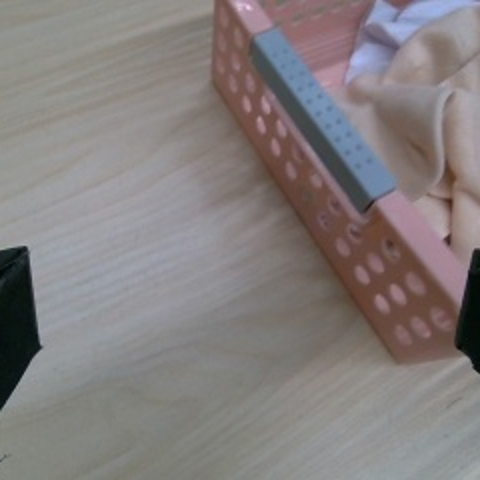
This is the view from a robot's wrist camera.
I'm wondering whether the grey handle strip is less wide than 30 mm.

yes

